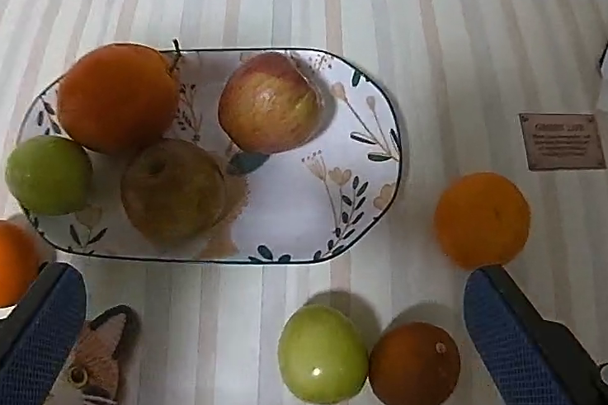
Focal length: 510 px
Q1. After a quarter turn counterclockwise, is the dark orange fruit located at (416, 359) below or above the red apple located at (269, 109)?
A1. above

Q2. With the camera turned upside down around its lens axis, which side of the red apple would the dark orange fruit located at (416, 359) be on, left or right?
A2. left

